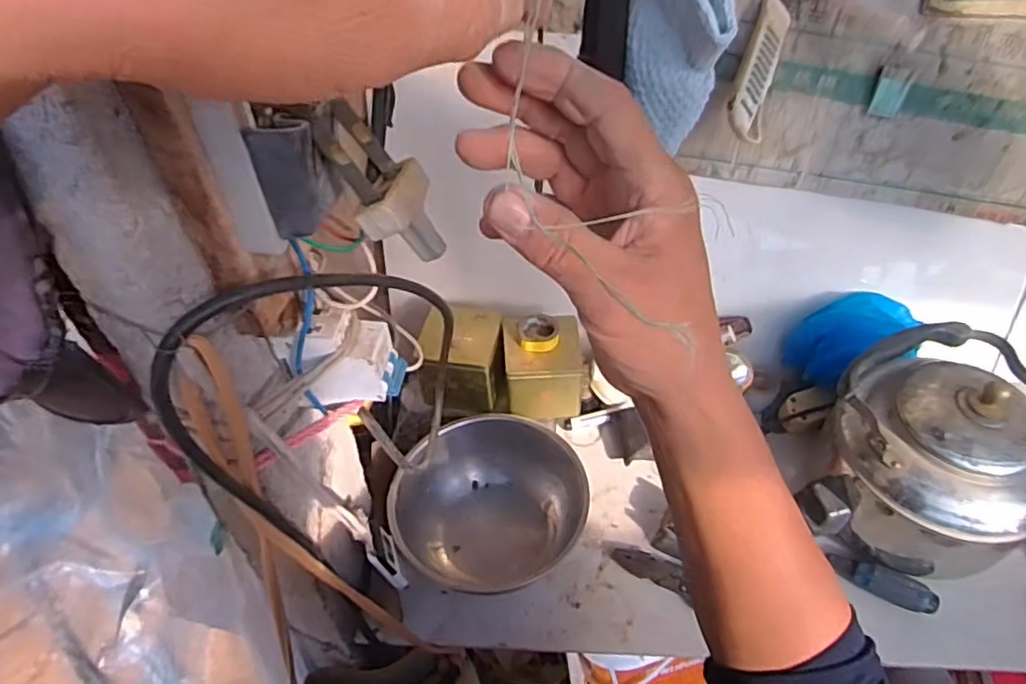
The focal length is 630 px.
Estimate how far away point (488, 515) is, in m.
0.61
